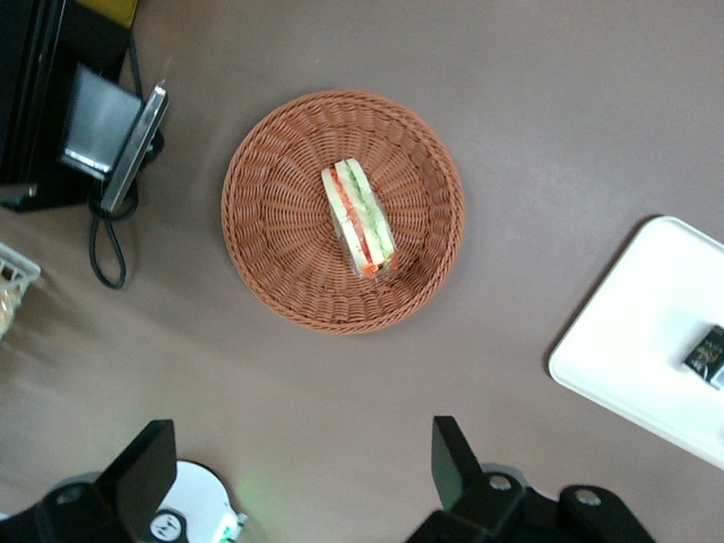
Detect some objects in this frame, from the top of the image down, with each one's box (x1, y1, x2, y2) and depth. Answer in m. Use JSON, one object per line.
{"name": "brown wicker basket", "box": [222, 90, 464, 334], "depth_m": 0.579}
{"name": "wrapped sandwich", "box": [321, 158, 398, 279], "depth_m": 0.484}
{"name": "white tray", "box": [550, 217, 724, 469], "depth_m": 0.616}
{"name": "white plastic basket", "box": [0, 243, 41, 341], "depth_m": 0.604}

